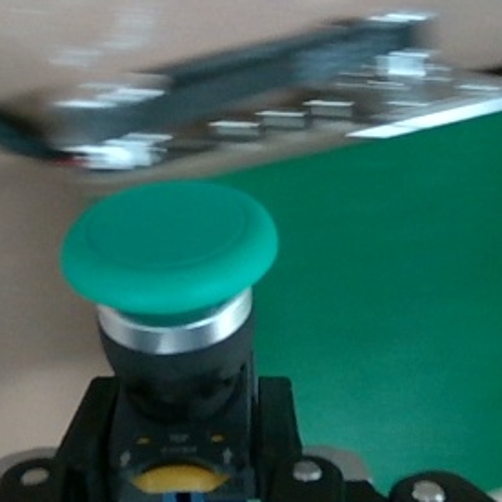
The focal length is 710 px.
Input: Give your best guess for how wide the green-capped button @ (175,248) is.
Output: 3.6 cm
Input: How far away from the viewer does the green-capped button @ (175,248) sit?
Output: 11.7 cm
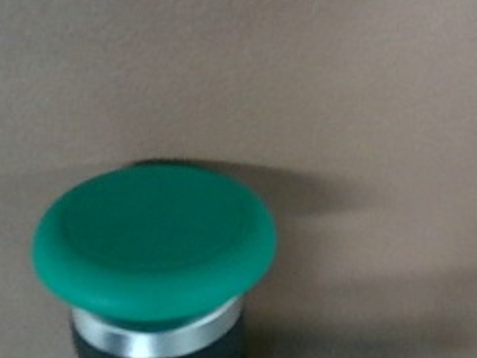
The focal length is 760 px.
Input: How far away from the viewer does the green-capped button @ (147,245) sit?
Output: 11.7 cm
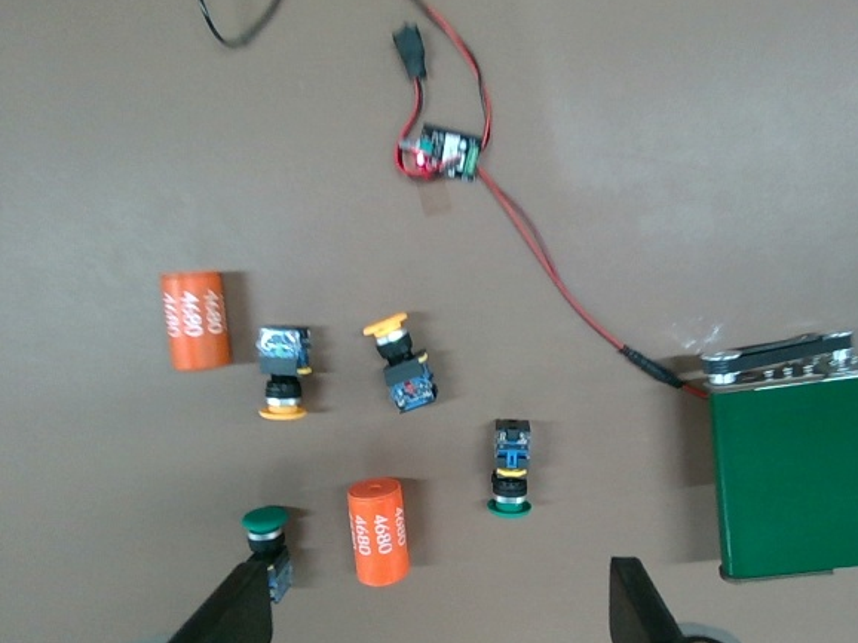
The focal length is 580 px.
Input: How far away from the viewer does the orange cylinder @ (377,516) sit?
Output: 47.7 cm
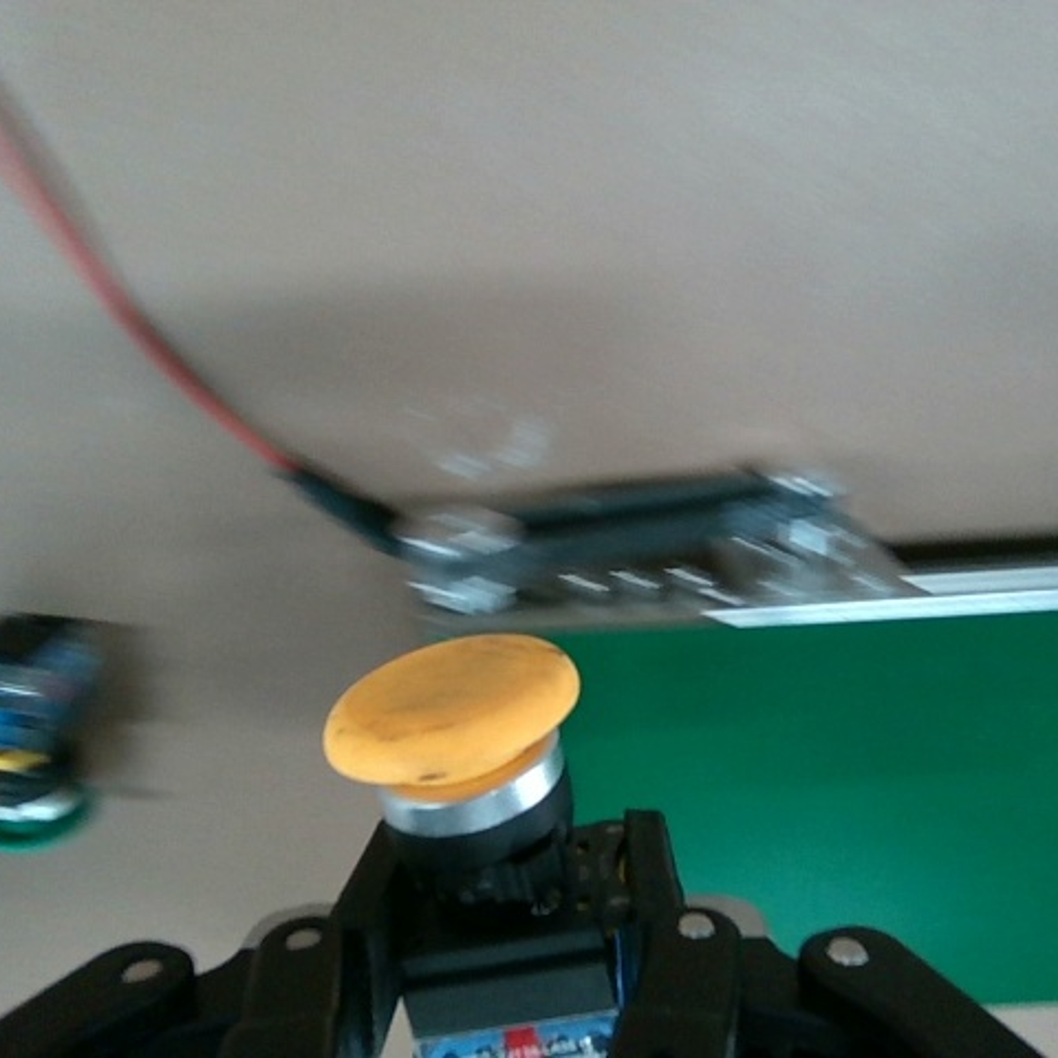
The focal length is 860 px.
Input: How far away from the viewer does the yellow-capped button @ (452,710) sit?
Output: 13.1 cm
